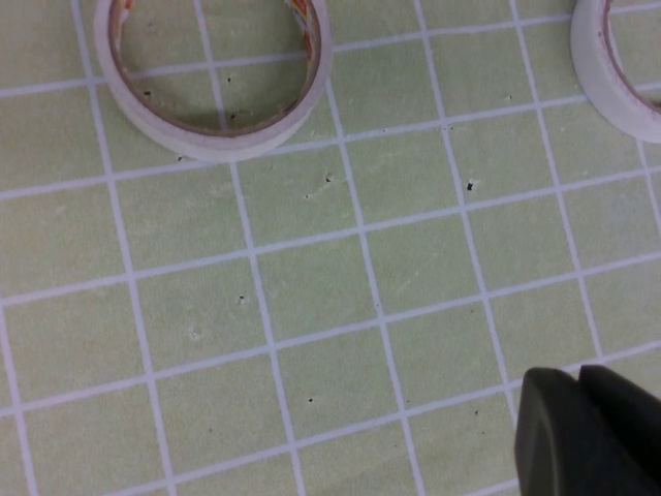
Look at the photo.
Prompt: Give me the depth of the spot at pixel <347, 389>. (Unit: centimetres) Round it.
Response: 27 cm

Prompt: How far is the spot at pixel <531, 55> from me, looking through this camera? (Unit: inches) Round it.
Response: 12 in

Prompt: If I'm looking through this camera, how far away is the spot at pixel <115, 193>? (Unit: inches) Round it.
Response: 10 in

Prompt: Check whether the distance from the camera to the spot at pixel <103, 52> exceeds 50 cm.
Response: no

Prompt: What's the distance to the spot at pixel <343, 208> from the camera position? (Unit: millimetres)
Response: 282 mm

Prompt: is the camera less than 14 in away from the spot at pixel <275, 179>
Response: yes

